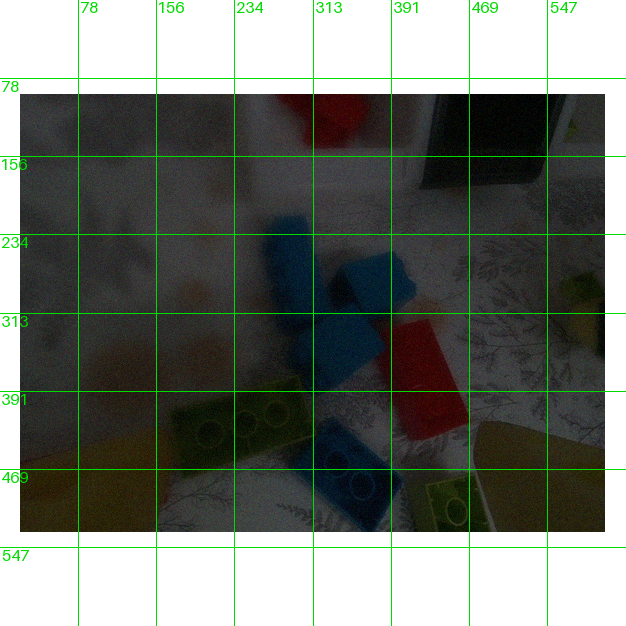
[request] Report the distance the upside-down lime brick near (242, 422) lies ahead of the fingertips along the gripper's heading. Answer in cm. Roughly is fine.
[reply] 6 centimeters
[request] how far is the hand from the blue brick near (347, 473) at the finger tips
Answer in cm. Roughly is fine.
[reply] 10 centimeters
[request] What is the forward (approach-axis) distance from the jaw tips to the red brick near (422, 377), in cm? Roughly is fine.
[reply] 10 centimeters
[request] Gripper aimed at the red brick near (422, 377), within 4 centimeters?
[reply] nope
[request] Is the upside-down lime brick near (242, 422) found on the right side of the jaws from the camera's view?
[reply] nope
